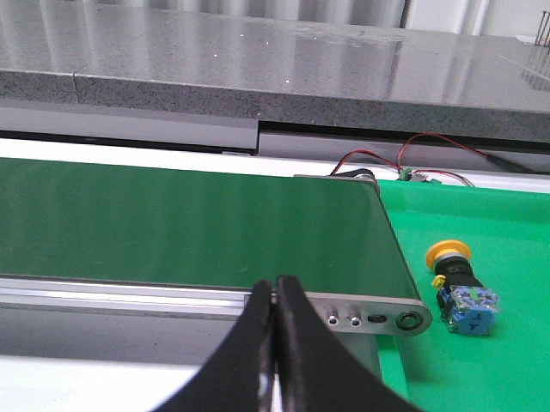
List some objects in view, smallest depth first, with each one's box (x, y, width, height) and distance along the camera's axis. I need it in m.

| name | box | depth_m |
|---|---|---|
| green metal panel | [0, 159, 418, 139] | 0.300 |
| blue and black connector | [426, 240, 73, 96] | 0.303 |
| orange ring | [425, 239, 47, 31] | 0.362 |
| green metal panel | [381, 182, 169, 230] | 0.435 |
| black cable connector | [486, 154, 51, 19] | 0.557 |

